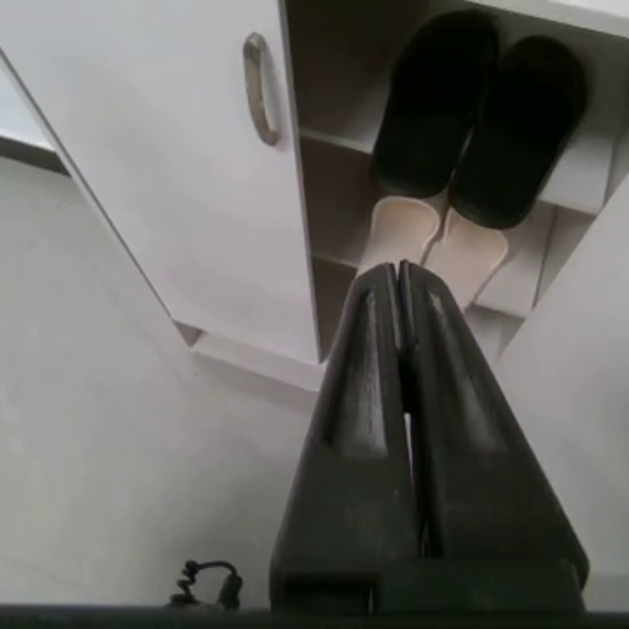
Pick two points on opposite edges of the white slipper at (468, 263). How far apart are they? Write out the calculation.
True size ≈ 8.9 cm
Endpoints: (433, 246), (491, 274)
Size in pixels = sqrt((491 - 433)^2 + (274 - 246)^2) = 64 px
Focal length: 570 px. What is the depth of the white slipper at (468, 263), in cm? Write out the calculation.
Distance = focal length * true size / size in pixels = 570 * 8.9 / 64 = 79.3 cm
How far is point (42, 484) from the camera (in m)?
1.084
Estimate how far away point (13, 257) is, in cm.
125.7
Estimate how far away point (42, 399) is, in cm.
114.3
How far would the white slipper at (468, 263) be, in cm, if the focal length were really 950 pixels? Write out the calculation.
Distance = focal length * true size / size in pixels = 950 * 8.9 / 64 = 132.1 cm
